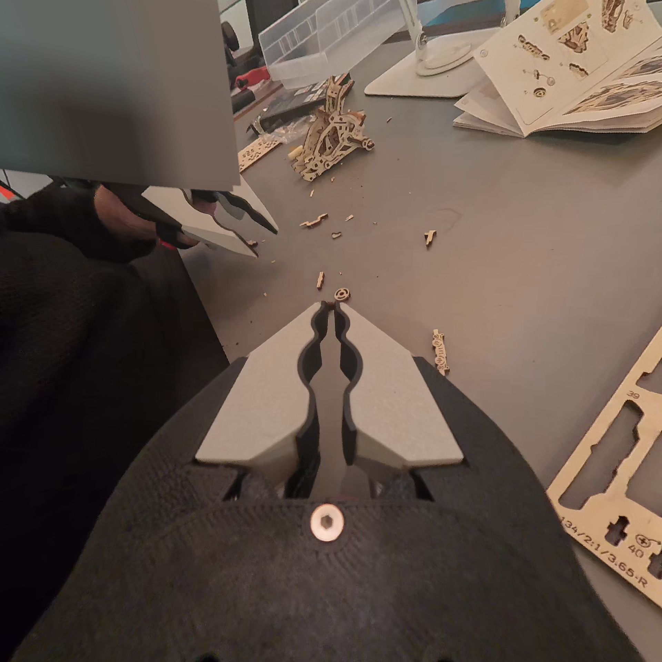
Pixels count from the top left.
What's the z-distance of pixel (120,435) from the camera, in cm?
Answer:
19.4 cm
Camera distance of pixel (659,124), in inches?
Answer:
7.4 in
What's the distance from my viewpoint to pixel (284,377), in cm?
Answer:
8.6 cm
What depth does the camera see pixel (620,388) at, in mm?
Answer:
127 mm
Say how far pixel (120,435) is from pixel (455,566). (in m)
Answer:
0.227 m
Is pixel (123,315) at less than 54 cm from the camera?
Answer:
yes
